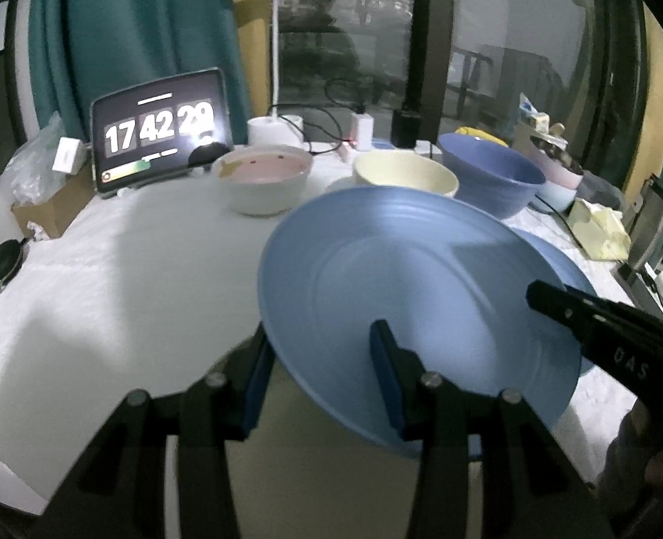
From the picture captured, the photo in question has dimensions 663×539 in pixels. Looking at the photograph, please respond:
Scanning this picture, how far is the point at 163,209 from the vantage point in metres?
0.315

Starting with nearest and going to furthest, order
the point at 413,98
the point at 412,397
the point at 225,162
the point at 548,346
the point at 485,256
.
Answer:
the point at 412,397
the point at 548,346
the point at 485,256
the point at 225,162
the point at 413,98

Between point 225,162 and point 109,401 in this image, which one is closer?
point 109,401

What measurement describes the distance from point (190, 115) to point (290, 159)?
0.670 ft

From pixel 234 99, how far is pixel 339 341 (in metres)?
0.452

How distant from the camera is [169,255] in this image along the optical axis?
25.4cm

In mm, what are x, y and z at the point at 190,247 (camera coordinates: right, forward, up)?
(-151, 266, 23)

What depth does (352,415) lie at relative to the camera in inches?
3.93

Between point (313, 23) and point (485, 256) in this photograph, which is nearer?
point (485, 256)

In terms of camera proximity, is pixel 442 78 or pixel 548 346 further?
pixel 442 78

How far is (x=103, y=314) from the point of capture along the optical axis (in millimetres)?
191

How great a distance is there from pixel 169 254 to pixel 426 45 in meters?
0.620

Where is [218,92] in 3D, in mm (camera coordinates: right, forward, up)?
(-186, 360, 293)

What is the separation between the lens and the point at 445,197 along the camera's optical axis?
0.201 m

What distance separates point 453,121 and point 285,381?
2.387ft

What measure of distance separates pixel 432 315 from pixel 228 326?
15.0 centimetres

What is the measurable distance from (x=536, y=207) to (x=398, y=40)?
47.0 cm

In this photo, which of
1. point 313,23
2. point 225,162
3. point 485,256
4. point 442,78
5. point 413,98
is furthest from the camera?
point 413,98

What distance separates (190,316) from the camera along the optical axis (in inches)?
8.09

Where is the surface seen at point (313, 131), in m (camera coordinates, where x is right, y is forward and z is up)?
(-0.033, 0.475, 0.262)

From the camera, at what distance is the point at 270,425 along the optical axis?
149 millimetres

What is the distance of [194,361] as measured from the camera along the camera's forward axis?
0.581 ft

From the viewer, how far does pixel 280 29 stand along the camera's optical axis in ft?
1.329
